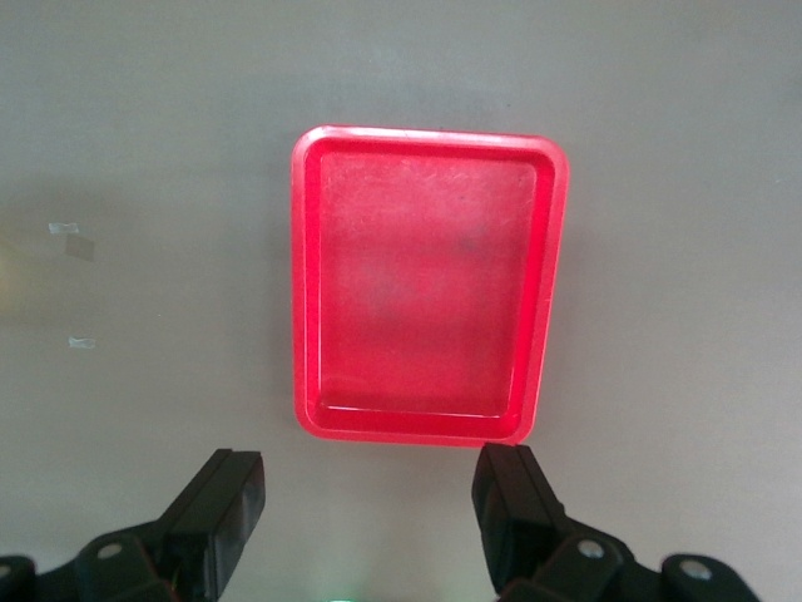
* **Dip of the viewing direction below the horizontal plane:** 74 degrees
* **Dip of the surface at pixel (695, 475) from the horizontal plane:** 0 degrees
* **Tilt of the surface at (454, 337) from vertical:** 90 degrees
